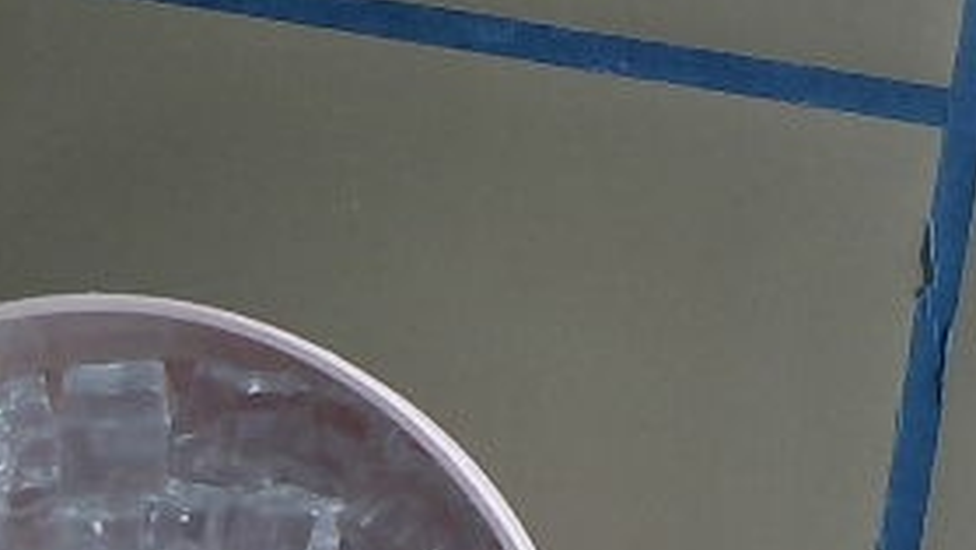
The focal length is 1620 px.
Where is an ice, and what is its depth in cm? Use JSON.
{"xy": [113, 415], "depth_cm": 35.9}
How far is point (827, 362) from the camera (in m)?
0.400
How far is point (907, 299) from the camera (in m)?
0.401
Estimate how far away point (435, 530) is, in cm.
35.2
